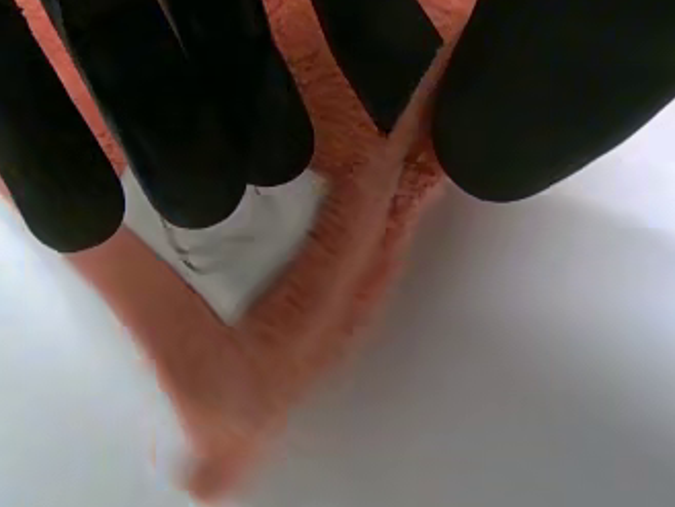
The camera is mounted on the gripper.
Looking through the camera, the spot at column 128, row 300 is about 7.1 inches away.
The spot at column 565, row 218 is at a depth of 6.0 inches.
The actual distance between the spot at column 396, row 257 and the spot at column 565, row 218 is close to 1.3 inches.
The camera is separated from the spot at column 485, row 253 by 6.1 inches.
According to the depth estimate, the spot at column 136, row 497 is 6.4 inches from the camera.
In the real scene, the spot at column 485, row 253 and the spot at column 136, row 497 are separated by 3.4 inches, point to point.
